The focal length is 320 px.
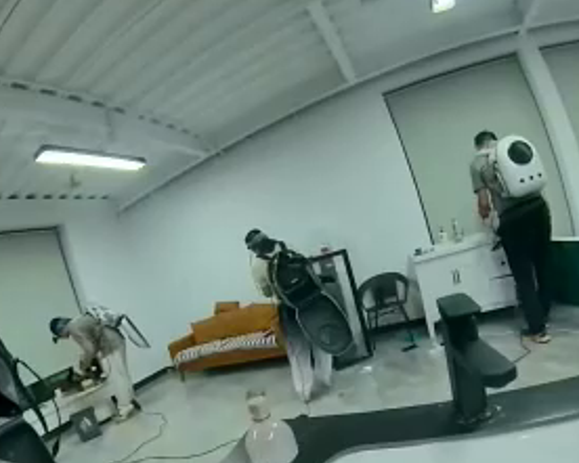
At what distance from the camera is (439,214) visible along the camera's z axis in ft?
10.592

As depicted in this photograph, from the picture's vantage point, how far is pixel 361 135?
11.432 feet

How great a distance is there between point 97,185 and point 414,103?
405.0 cm

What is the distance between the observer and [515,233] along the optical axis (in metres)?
2.109

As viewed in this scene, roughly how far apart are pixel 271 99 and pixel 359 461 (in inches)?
146.93

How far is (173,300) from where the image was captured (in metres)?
4.349

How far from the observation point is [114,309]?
4.048 m

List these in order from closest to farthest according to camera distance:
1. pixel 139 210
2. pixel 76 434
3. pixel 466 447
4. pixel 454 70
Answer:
pixel 466 447
pixel 76 434
pixel 454 70
pixel 139 210

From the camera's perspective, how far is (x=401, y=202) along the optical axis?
332.2 cm

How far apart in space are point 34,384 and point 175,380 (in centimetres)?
179.0

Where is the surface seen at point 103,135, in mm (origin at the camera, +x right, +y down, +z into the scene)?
(-1827, -1050, 2976)

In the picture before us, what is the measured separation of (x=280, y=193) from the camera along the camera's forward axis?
12.435 ft

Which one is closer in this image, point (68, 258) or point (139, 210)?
point (68, 258)

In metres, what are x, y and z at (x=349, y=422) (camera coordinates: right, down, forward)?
(0.106, 0.313, 0.461)

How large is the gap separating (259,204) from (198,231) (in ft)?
3.150

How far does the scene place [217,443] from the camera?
1.792 metres

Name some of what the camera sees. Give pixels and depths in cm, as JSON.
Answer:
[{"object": "bottle", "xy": [271, 441], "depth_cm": 38.8}]

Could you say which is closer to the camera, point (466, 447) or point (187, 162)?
point (466, 447)
